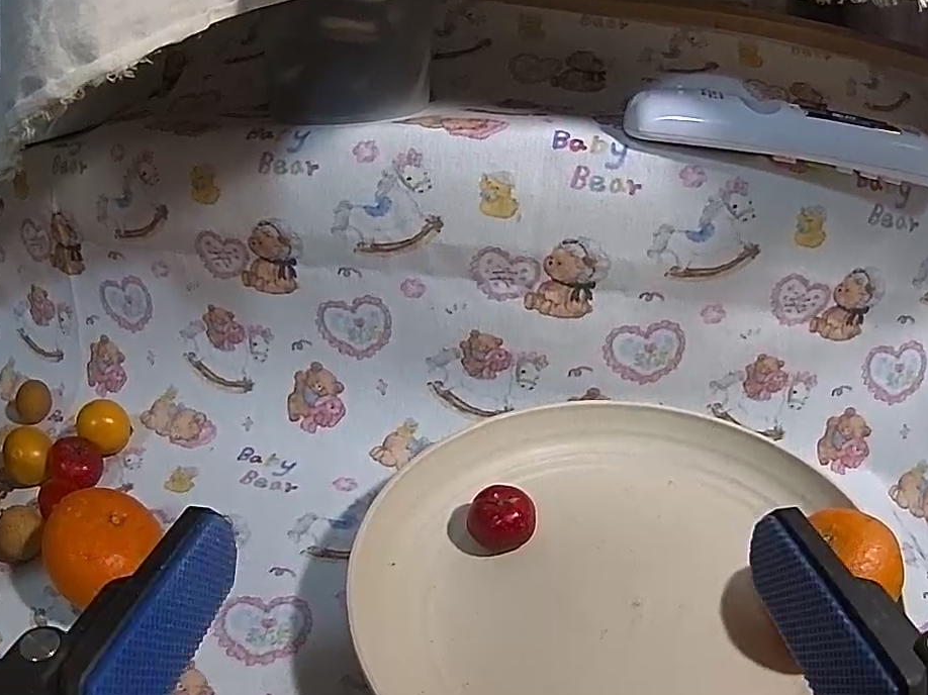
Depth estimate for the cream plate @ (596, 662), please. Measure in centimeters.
~18.2 cm
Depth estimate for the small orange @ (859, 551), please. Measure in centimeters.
~16.9 cm
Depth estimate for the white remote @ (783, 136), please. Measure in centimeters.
~21.6 cm
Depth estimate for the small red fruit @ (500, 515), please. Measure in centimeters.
~22.3 cm
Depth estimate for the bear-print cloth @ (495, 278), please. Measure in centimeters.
~26.6 cm
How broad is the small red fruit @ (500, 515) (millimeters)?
~27 mm
